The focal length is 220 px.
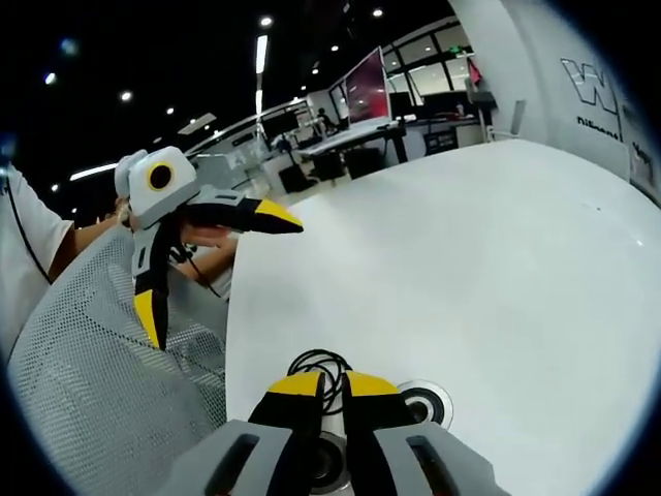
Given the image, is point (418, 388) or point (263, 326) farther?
point (263, 326)

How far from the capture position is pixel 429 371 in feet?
0.395

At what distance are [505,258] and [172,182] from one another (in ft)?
1.065

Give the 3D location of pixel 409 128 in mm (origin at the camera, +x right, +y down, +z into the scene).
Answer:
(559, -970, 1333)

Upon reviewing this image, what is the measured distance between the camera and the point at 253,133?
3485mm

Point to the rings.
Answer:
[321,364]

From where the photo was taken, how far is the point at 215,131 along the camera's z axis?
3.424 metres

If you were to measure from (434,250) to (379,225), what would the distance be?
93 millimetres

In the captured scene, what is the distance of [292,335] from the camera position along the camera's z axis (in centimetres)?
18.5

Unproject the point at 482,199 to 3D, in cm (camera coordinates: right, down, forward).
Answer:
(21.6, -8.7, 25.5)

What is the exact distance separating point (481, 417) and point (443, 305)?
9.5 centimetres

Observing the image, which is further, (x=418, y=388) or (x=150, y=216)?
(x=150, y=216)

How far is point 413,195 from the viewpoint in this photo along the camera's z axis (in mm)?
329

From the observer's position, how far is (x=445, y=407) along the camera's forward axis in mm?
84

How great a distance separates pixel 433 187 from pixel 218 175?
3.877m

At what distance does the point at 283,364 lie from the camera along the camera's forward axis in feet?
0.534

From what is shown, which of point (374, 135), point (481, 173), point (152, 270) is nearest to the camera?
point (152, 270)

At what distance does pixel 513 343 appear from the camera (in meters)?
0.105
